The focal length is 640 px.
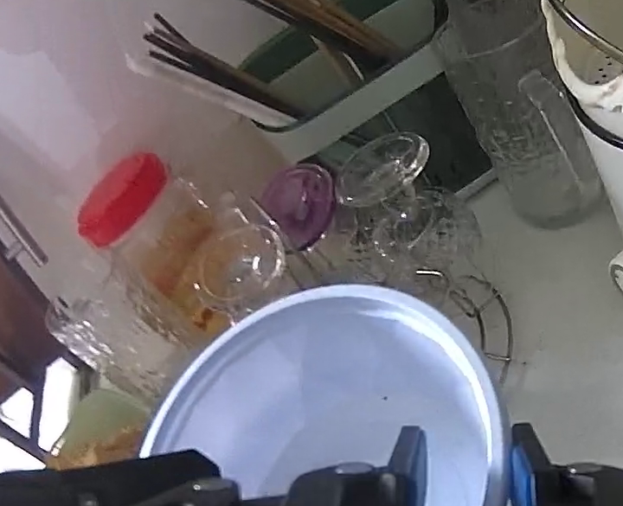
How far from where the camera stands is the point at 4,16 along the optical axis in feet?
1.54

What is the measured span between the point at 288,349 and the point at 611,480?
0.12 metres

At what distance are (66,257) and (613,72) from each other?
480mm

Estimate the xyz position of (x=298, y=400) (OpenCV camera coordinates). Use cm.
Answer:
(-0.5, 4.4, 18.9)

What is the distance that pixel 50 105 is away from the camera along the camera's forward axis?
516mm

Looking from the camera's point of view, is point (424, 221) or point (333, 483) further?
point (424, 221)

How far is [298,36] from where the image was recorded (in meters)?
0.50

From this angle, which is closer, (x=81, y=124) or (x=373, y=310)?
(x=373, y=310)

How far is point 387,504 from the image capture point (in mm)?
96

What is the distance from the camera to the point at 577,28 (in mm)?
241

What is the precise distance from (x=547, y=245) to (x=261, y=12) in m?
0.29

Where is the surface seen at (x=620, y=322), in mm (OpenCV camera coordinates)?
(186, 42, 354)

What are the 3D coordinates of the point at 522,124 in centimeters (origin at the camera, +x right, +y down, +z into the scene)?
(12.8, -8.2, 37.6)

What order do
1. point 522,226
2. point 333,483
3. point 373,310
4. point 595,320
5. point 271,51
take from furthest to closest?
point 271,51, point 522,226, point 595,320, point 373,310, point 333,483

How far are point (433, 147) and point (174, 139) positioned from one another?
8.73 inches

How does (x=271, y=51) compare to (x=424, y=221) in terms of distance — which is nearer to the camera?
(x=424, y=221)

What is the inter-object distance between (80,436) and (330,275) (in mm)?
287

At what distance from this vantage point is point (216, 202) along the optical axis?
1.629 feet

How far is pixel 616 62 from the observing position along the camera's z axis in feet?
0.78

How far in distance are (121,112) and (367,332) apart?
16.59 inches

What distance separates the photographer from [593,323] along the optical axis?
36.5 centimetres

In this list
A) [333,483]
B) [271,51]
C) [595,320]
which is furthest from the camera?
[271,51]

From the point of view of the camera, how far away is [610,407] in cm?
32.2
